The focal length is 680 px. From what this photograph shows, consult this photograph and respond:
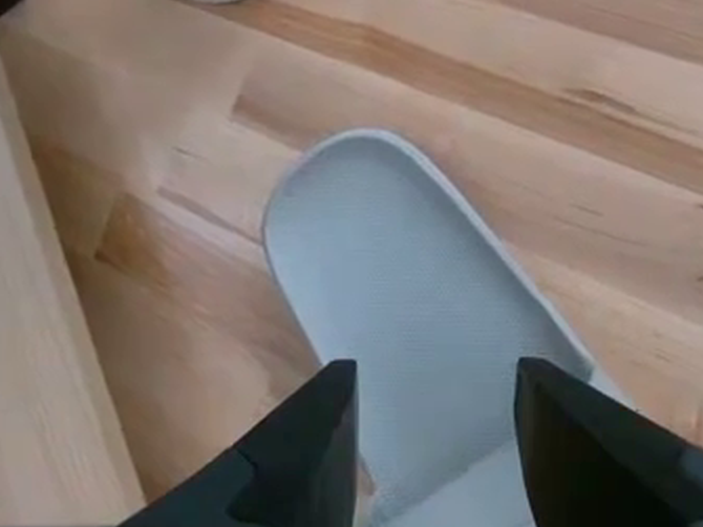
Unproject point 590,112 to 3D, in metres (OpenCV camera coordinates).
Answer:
(0.095, -0.059, 0.264)

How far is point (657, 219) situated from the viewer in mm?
252

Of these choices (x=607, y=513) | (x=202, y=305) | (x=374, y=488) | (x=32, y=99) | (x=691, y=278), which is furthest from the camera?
(x=32, y=99)

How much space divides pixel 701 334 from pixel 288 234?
167mm

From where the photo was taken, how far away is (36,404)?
299 mm

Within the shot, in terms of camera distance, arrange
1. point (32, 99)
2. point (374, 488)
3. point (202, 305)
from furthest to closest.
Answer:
1. point (32, 99)
2. point (202, 305)
3. point (374, 488)

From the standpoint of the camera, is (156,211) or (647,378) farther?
(156,211)

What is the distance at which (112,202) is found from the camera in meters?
0.348

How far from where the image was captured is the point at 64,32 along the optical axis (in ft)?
1.212

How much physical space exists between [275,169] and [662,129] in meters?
0.165

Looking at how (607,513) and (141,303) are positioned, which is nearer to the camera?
(607,513)

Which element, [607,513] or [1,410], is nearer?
[607,513]

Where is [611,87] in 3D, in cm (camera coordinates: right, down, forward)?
(10.2, -6.9, 26.2)

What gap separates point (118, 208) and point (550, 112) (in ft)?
0.701

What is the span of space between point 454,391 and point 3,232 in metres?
0.214

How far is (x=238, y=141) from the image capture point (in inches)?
12.74

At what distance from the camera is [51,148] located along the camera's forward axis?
1.200 feet

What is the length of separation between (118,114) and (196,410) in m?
0.155

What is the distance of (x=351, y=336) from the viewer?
0.927 ft

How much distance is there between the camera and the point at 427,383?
0.888 feet

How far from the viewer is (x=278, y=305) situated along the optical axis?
0.309 m

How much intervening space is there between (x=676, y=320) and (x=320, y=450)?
21.4cm

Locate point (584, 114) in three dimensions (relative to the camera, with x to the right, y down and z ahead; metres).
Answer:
(0.092, -0.059, 0.265)
